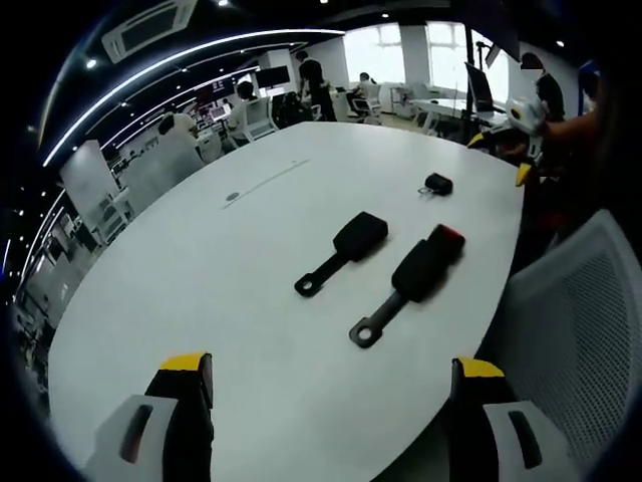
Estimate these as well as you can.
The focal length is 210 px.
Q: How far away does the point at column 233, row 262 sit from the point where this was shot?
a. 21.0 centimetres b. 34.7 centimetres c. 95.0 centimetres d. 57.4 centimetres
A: b. 34.7 centimetres
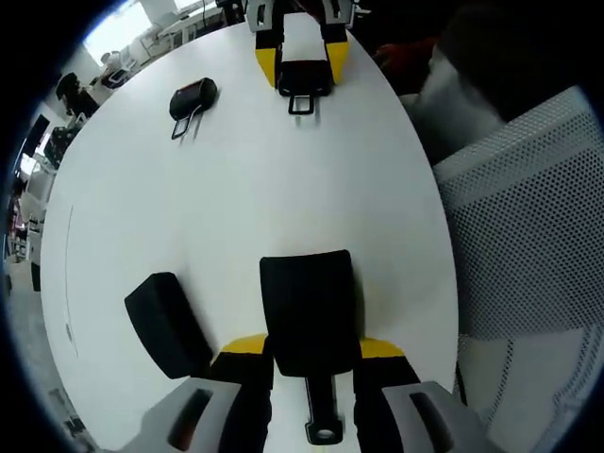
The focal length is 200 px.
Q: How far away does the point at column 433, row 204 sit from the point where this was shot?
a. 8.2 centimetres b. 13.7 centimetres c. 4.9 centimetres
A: b. 13.7 centimetres
